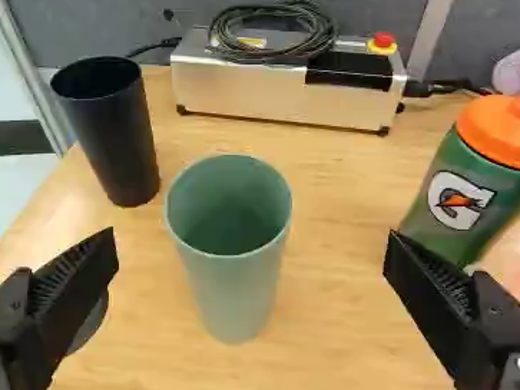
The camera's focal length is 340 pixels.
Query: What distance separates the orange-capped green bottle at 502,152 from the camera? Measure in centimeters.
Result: 22.7
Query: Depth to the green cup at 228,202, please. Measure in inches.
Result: 11.5
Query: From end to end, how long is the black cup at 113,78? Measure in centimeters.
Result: 17.6
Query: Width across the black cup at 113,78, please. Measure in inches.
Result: 3.0
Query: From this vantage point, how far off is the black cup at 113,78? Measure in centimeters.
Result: 38.8
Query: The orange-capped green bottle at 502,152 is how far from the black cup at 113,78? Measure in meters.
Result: 0.373
